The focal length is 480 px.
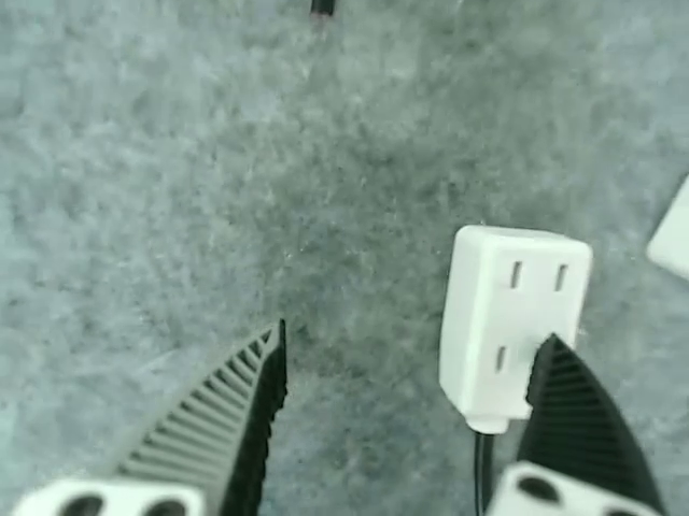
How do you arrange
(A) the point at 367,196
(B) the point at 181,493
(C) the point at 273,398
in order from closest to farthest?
(B) the point at 181,493
(C) the point at 273,398
(A) the point at 367,196

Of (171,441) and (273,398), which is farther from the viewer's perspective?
(273,398)

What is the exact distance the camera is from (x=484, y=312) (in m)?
0.122

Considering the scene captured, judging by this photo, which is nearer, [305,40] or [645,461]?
[645,461]

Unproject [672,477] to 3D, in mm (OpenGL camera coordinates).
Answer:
(113, -75, -166)

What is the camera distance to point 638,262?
148 mm

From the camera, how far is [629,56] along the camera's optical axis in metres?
0.135

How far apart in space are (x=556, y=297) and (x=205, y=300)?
0.301ft

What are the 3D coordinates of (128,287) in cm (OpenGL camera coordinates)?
(-5.6, -0.8, -12.8)

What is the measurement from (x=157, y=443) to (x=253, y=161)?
71 millimetres

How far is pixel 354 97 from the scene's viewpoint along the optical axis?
0.127 m

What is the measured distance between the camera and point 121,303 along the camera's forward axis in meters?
0.128

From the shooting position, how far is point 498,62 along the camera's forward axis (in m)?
0.131

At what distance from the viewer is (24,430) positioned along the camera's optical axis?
5.18 inches

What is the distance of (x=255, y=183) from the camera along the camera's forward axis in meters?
0.128

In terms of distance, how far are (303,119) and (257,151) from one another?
0.047 feet

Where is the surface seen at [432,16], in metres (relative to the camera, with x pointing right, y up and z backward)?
(0.023, 0.062, -0.126)

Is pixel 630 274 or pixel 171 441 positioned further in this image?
pixel 630 274

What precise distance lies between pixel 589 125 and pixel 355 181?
0.223 ft

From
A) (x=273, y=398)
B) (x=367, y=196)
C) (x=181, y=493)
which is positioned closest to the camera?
(x=181, y=493)

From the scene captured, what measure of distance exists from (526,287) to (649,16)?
8.4 centimetres

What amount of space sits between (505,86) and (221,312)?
3.88 inches

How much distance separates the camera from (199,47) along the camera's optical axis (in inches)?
4.72
